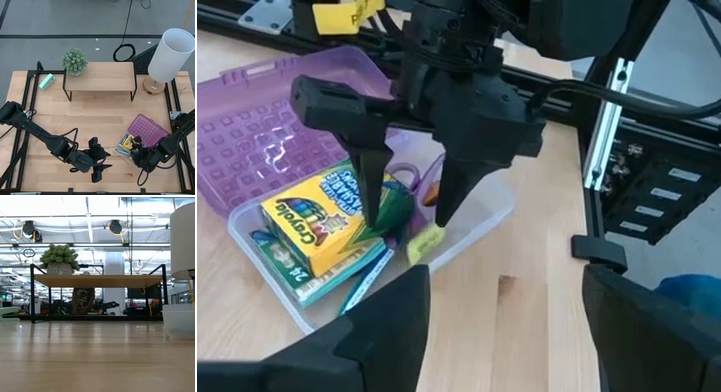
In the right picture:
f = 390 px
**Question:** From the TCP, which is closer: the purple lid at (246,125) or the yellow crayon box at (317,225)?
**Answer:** The yellow crayon box.

